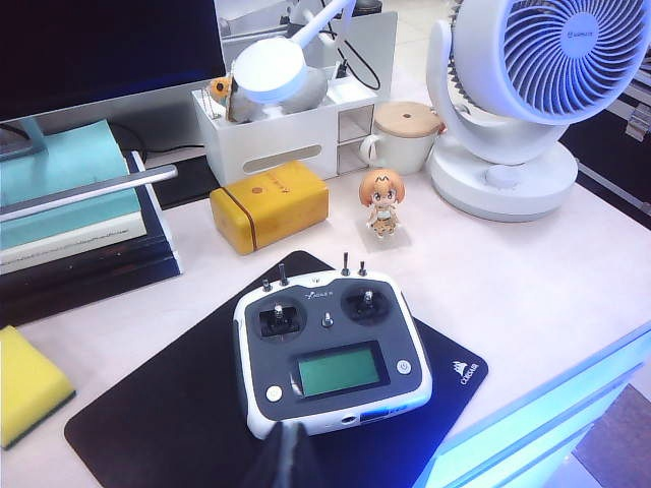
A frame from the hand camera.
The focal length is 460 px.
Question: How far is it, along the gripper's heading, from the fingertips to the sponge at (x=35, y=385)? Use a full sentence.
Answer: The forward distance from the fingertips along the gripper's pointing direction to the sponge at (x=35, y=385) is 0.237 m.

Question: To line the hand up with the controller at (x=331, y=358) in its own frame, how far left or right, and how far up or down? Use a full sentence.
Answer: To center the controller at (x=331, y=358) on the tool axis, the gripper moves 0.004 m right and 0.215 m down.

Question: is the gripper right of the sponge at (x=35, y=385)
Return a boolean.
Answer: True

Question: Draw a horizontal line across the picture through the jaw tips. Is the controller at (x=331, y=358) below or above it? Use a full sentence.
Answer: The controller at (x=331, y=358) appears above the jaw tips in the picture.

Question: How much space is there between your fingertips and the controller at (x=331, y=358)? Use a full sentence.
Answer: The distance separating the controller at (x=331, y=358) from the fingertips is 0.332 m.

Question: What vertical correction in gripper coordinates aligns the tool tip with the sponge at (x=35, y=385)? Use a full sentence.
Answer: The up/down move of the end effector in its own frame that lines it up with the sponge at (x=35, y=385) is 0.235 m down.

